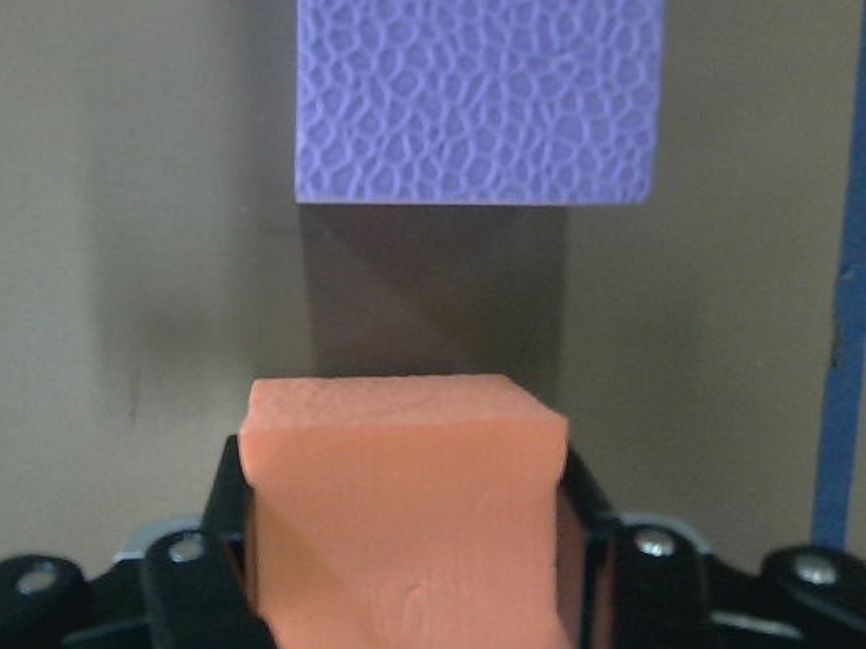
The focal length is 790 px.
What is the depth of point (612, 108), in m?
0.126
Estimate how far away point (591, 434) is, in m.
0.197
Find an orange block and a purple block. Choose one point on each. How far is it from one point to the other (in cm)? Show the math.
Orange block: pixel (404, 523), depth ≈ 13.6 cm
Purple block: pixel (480, 19), depth ≈ 12.2 cm
Gap in the image plane ≈ 8.3 cm
Depth gap = 13.6 - 12.2 = 1.4 cm
Total distance = √(gap in the image plane² + depth gap²) = √(8.3² + 1.4²) = 8.4 cm
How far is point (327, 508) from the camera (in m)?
0.135
